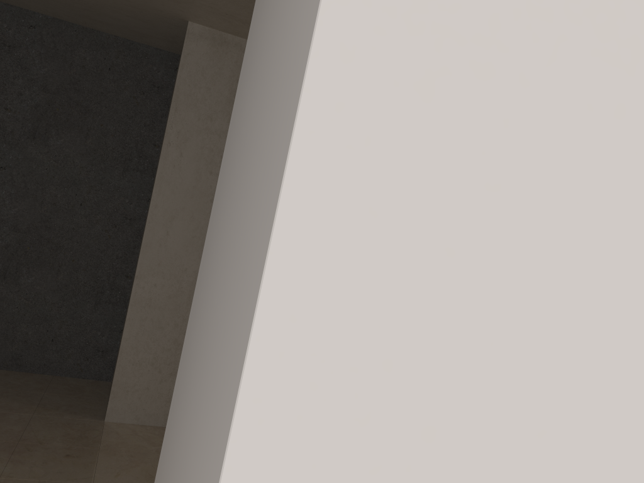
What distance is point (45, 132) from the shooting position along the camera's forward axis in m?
3.93

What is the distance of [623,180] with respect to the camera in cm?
74

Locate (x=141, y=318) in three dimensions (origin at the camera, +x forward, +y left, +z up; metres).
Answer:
(3.43, 1.11, -0.47)

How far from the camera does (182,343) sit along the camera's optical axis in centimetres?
351

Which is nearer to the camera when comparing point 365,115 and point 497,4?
point 365,115

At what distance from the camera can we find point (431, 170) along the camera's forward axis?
65 cm

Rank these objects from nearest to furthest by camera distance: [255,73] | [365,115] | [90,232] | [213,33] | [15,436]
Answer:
[365,115] → [255,73] → [15,436] → [213,33] → [90,232]

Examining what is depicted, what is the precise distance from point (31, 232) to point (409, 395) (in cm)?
393

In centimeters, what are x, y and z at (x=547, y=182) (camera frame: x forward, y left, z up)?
(70, -28, 8)

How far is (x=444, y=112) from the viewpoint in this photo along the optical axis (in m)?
0.65

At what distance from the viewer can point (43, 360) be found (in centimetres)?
401

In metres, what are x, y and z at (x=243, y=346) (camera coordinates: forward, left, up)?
(0.62, 0.09, -0.12)

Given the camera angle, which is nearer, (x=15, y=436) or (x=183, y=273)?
(x=15, y=436)

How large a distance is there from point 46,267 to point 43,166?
71 cm

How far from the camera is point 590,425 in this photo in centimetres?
75

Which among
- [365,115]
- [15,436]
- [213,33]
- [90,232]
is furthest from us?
[90,232]

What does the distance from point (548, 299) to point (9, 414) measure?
3394 mm

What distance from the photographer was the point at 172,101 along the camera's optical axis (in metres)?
3.41

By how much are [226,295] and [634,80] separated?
2.04 feet

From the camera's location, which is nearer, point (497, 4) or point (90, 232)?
point (497, 4)

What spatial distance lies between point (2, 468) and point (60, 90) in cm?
253

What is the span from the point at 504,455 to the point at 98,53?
13.5 ft

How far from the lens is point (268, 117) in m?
0.75
